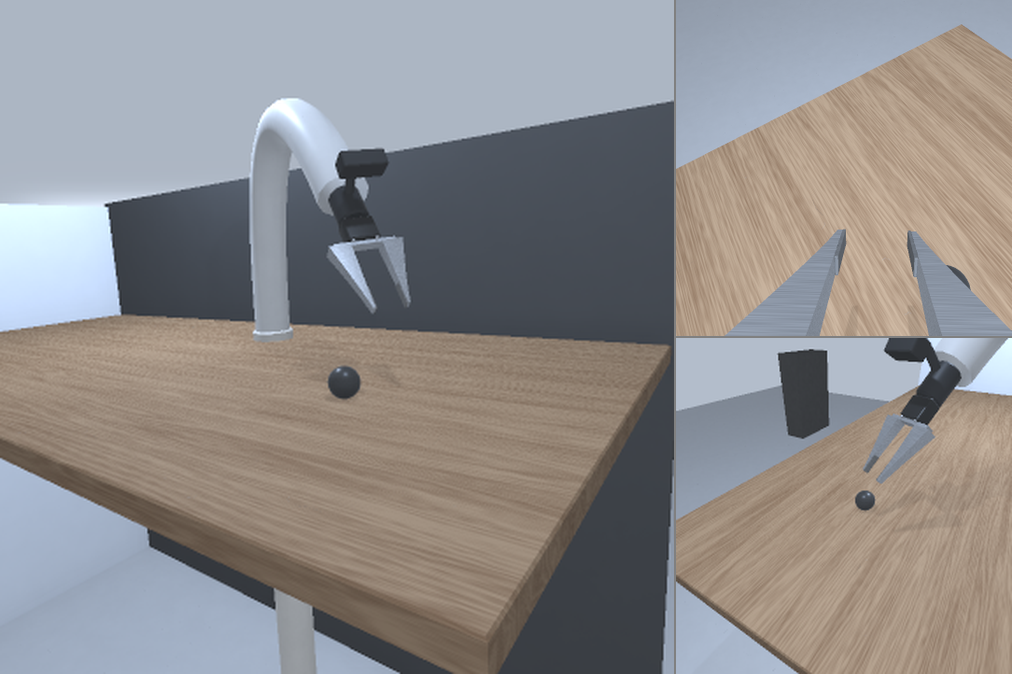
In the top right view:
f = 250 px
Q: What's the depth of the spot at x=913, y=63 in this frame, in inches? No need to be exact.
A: 16 inches
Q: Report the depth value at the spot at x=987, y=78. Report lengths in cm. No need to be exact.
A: 36 centimetres
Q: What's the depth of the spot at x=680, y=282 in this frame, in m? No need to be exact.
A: 0.30 metres
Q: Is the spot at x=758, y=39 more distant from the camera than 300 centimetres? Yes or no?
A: no
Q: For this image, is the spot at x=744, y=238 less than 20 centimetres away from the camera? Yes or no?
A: no
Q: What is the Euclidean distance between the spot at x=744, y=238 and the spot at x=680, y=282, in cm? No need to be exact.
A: 7 centimetres
